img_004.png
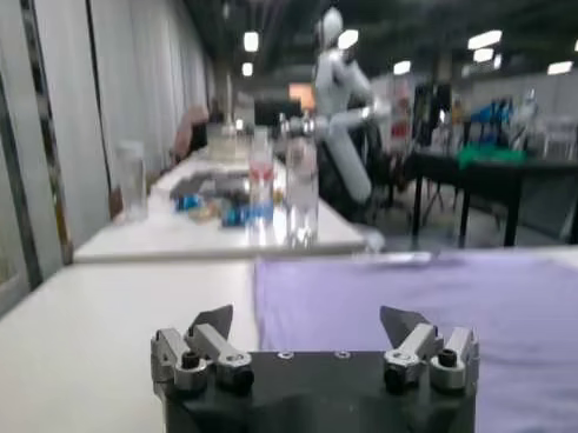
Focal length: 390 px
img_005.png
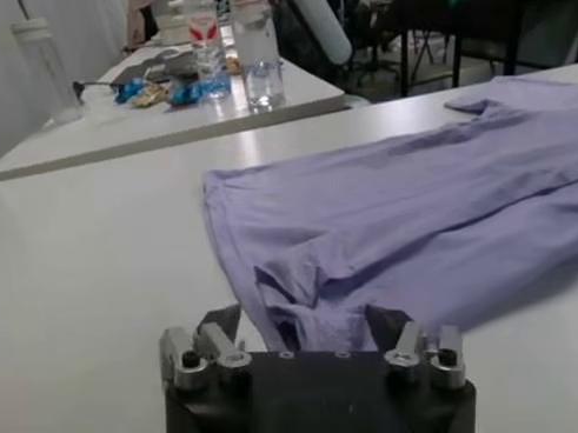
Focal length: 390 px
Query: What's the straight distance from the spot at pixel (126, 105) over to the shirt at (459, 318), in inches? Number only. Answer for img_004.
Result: 132.3
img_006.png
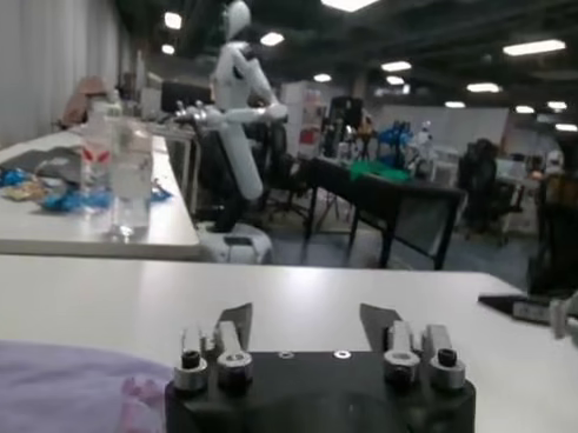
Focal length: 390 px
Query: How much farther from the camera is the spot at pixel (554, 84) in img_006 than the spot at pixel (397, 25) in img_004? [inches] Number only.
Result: 43.0
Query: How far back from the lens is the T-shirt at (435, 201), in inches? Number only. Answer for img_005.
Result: 12.7
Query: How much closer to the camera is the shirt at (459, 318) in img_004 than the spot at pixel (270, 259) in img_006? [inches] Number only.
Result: 83.0
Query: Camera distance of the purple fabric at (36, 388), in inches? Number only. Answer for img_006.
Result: 12.5
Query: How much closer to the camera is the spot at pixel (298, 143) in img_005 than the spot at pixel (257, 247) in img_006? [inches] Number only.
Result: 74.5
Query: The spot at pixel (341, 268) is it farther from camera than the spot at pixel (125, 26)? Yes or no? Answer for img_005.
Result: no
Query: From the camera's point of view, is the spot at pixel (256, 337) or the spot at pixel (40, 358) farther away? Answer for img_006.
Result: spot at pixel (256, 337)
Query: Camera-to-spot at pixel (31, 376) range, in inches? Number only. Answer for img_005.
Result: 9.0
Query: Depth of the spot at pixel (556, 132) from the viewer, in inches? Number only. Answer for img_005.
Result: 15.8
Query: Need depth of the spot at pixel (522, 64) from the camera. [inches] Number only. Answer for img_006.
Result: 235.0
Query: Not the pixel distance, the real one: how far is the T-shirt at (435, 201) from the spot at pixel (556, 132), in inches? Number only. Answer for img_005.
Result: 7.4
